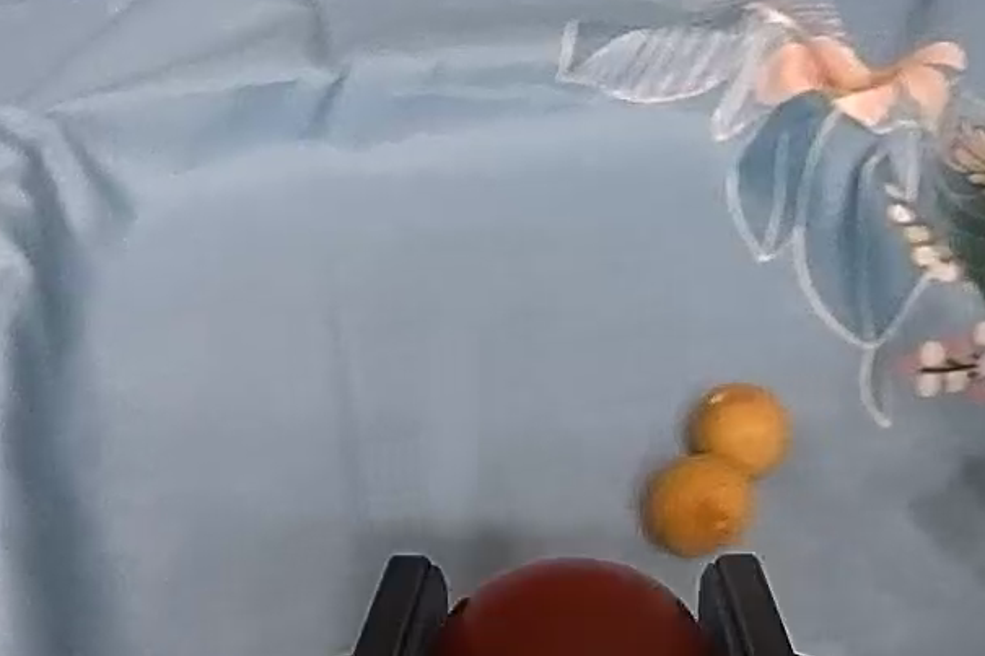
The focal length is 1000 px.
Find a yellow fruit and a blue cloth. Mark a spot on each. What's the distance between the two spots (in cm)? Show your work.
Yellow fruit: pixel (743, 427), depth ≈ 26.2 cm
Blue cloth: pixel (181, 147), depth ≈ 31.8 cm
Gap across the image ≈ 19.8 cm
Depth gap = 31.8 − 26.2 = 5.6 cm
Total distance = √(gap across the image² + depth gap²) = √(19.8² + 5.6²) = 20.6 cm
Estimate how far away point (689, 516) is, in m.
0.24
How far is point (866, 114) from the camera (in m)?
0.35
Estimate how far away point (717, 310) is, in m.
0.32
